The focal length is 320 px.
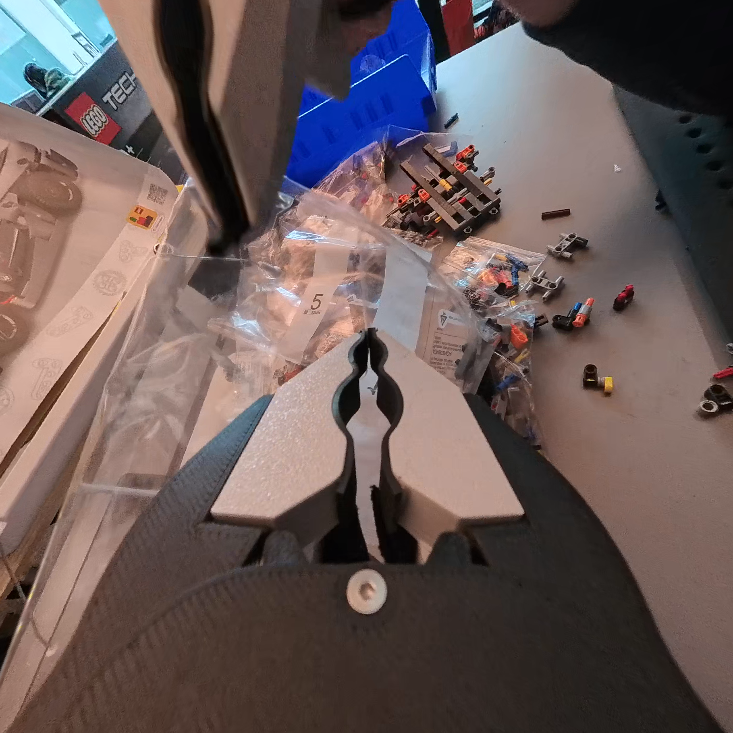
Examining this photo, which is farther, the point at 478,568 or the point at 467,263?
the point at 467,263

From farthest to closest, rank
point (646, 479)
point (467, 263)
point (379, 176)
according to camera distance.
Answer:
point (379, 176), point (467, 263), point (646, 479)

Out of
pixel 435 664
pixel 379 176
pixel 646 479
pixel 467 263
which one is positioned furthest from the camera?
pixel 379 176

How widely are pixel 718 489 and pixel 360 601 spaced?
0.780 ft

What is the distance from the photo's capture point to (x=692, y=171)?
245 mm

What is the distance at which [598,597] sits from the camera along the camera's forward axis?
52 millimetres

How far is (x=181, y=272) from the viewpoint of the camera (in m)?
0.26

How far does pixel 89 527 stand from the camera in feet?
0.70

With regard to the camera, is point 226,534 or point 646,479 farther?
point 646,479

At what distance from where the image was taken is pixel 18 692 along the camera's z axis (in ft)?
1.02

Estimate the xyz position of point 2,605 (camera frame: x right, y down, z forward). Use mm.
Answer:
(-1543, 1009, 1396)

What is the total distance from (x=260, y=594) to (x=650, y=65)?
0.999 feet

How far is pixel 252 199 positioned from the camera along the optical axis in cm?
8.4

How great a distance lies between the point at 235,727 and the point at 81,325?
25.3 cm

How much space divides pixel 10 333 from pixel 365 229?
309mm

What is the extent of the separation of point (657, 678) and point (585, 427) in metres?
0.21

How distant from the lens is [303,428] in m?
0.08

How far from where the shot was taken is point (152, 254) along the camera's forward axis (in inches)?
9.49

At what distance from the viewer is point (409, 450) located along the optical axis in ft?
0.25

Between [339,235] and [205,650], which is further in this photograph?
[339,235]

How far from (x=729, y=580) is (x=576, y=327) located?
0.17 meters

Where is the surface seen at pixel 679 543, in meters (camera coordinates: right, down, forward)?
(0.173, 0.097, 0.178)

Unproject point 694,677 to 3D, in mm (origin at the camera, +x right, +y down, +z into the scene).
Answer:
(158, 150, 156)
